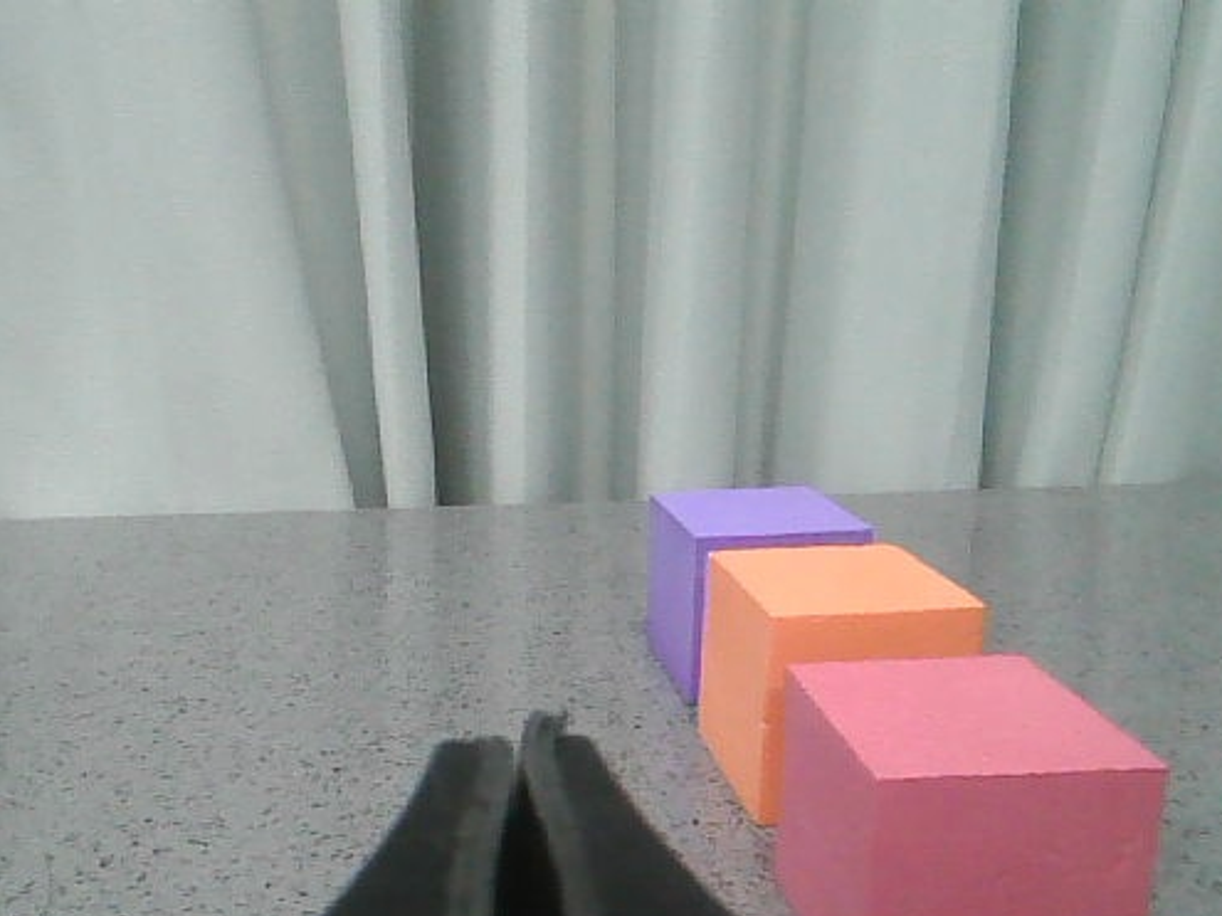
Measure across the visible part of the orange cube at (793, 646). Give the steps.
Physical size: about 8.1 cm
Edge pixels: (699, 726), (907, 551)
Apparent size = sqrt((907 - 699)^2 + (726 - 551)^2) = 272 px
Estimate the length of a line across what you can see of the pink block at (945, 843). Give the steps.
Physical size: about 8.1 cm
Edge pixels: (778, 843), (1156, 843)
Apparent size = 1156 - 778 = 378 px
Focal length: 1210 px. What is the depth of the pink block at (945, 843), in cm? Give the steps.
Depth = focal length * physical size / apparent size = 1210 * 8.1 / 378 = 25.9 cm
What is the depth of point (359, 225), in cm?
63.2
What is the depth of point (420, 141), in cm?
62.8
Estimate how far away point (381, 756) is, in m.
0.37
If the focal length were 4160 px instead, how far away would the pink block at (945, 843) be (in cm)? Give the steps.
Depth = focal length * physical size / apparent size = 4160 * 8.1 / 378 = 89.1 cm
